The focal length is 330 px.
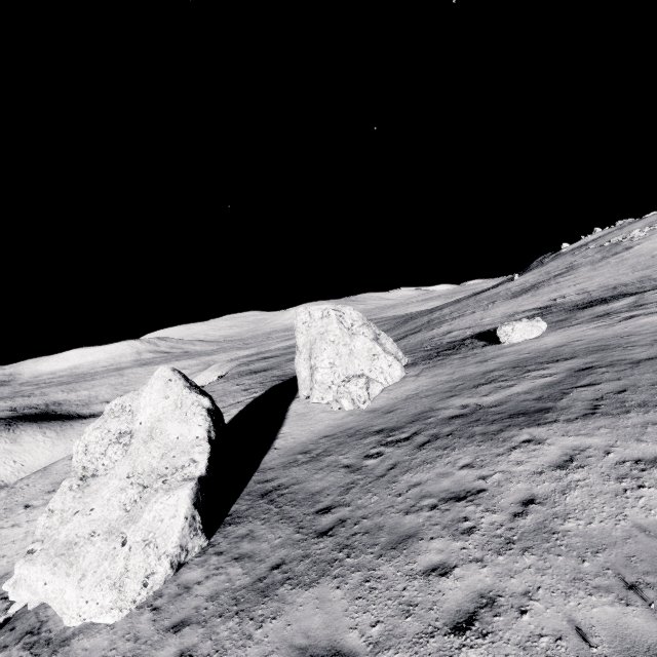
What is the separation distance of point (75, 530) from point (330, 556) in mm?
7787

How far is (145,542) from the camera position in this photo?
354 inches

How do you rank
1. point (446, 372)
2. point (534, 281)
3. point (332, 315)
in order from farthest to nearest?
point (534, 281) > point (332, 315) > point (446, 372)

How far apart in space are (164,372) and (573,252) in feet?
221

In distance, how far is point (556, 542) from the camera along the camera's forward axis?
5.72 meters

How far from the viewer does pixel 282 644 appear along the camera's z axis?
5.91 meters

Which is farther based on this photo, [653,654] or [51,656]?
[51,656]

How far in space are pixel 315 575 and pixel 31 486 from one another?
36544mm

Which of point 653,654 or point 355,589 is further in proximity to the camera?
point 355,589

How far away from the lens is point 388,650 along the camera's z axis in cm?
514

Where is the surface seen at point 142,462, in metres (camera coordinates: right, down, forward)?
(-6.53, 4.70, 11.52)

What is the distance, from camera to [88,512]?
10133 mm

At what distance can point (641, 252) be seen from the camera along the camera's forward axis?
37.2m

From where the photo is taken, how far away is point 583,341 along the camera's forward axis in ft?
51.6

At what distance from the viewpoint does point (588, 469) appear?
273 inches

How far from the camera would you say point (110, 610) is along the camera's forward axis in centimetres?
825

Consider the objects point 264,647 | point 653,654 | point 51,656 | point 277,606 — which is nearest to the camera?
point 653,654

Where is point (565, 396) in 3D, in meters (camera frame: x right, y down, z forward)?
(7.40, 2.13, 10.27)

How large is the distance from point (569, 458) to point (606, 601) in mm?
3344

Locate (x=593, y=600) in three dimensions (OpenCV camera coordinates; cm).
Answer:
(376, 384, 465)

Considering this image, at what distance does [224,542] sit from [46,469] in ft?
118

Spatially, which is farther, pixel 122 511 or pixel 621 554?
pixel 122 511

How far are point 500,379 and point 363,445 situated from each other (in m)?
6.53
